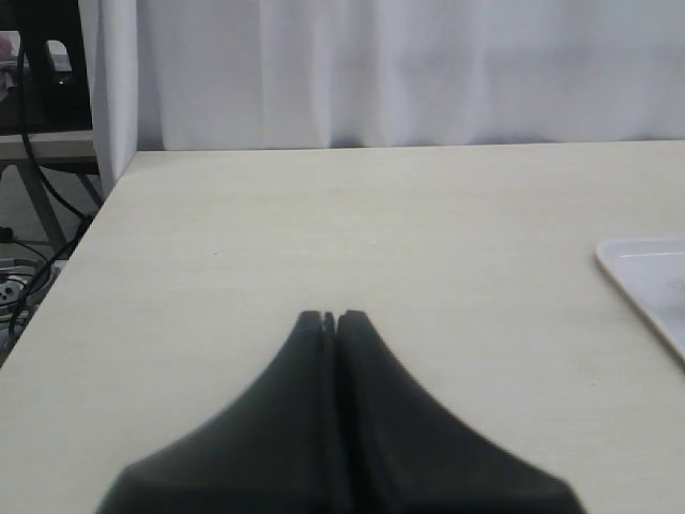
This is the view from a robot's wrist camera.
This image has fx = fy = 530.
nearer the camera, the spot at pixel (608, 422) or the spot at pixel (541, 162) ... The spot at pixel (608, 422).
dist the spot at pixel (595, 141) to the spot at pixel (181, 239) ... 56 cm.
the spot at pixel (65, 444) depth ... 33 cm.
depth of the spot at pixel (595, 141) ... 72 cm.
